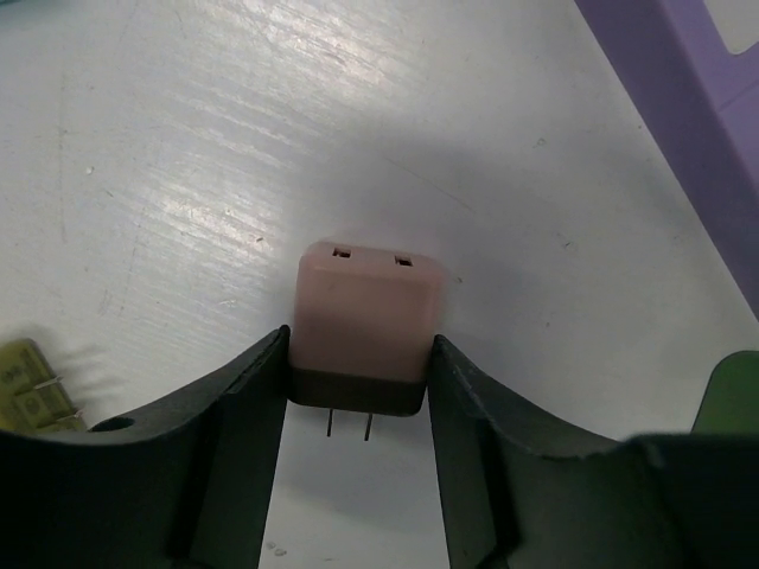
### open gripper how much for the pink plug?
A: 0.04 m
B: 0.08 m
A

